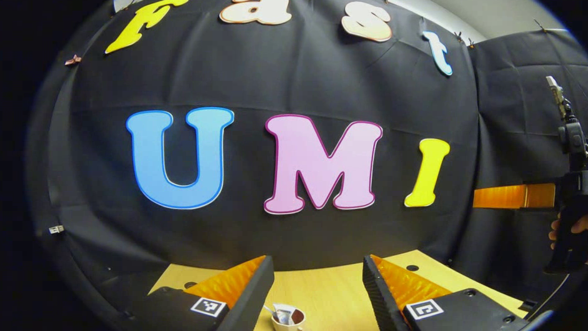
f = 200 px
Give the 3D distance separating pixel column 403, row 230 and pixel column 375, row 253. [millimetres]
151mm
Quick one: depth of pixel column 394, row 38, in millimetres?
554mm
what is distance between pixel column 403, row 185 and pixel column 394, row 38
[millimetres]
651mm
